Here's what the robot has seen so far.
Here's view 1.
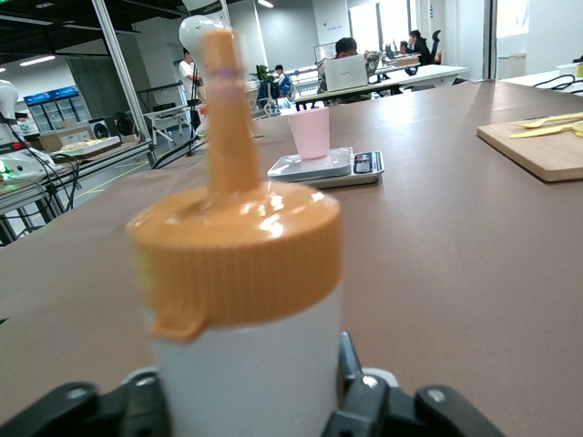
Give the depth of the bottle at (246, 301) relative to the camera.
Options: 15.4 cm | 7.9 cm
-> 7.9 cm
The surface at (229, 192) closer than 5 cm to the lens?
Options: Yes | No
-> No
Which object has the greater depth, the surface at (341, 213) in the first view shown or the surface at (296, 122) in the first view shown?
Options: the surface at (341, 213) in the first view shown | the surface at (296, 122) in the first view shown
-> the surface at (296, 122) in the first view shown
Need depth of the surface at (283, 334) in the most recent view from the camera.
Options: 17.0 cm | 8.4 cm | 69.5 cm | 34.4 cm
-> 8.4 cm
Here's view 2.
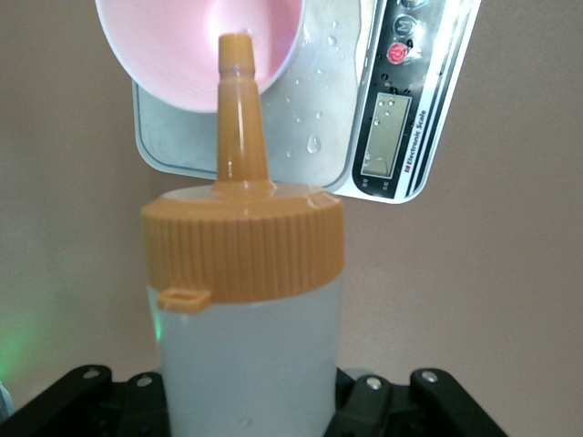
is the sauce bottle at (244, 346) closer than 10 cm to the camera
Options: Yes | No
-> Yes
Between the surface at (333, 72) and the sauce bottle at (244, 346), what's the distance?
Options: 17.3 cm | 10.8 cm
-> 17.3 cm
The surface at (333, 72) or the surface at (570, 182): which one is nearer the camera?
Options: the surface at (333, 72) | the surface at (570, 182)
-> the surface at (333, 72)
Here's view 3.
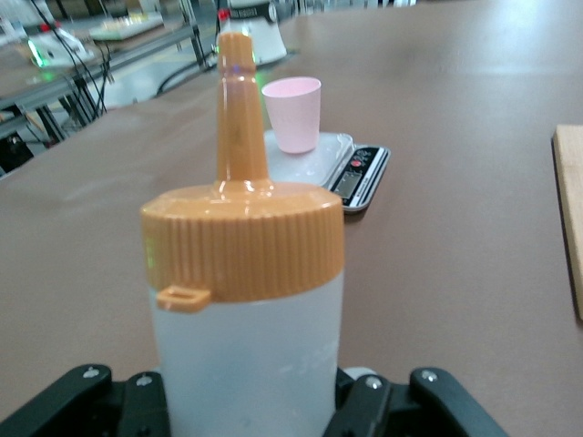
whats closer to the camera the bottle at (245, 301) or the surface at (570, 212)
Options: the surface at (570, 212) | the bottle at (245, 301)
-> the bottle at (245, 301)
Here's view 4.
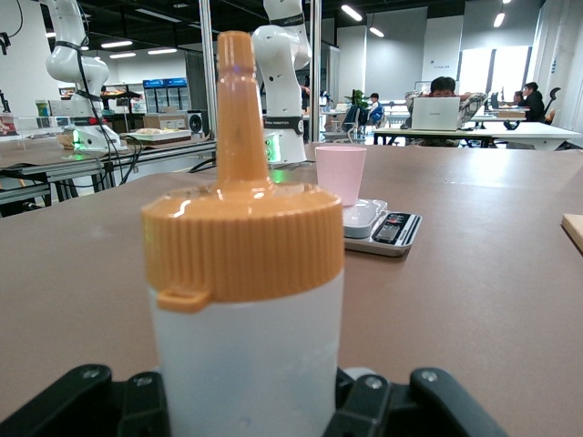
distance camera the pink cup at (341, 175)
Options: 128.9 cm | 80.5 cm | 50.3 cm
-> 50.3 cm
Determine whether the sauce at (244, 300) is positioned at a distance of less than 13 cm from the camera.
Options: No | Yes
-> Yes
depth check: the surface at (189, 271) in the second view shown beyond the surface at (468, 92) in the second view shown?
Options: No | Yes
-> No
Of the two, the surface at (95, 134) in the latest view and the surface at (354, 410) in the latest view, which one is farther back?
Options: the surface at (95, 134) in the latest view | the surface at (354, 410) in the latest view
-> the surface at (95, 134) in the latest view
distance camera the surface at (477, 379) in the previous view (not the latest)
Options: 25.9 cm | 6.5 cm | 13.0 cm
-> 25.9 cm
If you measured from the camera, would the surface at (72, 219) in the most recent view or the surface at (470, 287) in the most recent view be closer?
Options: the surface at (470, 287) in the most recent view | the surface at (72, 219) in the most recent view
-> the surface at (470, 287) in the most recent view
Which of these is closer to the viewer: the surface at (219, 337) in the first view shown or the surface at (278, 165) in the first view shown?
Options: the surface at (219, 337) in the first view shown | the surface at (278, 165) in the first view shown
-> the surface at (219, 337) in the first view shown
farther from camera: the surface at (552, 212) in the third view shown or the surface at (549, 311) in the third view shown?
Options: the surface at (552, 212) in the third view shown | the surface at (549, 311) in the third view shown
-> the surface at (552, 212) in the third view shown
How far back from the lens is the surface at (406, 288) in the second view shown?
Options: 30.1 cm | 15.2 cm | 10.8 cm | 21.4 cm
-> 30.1 cm
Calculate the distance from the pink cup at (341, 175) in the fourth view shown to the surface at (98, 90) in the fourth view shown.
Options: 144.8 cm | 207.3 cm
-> 144.8 cm
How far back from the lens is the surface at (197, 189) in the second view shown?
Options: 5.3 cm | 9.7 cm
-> 9.7 cm
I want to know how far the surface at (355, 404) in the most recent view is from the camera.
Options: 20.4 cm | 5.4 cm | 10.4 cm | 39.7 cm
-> 10.4 cm
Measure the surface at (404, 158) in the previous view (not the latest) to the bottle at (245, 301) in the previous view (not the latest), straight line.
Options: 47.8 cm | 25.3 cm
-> 47.8 cm
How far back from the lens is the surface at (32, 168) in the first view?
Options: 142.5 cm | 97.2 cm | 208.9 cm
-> 142.5 cm
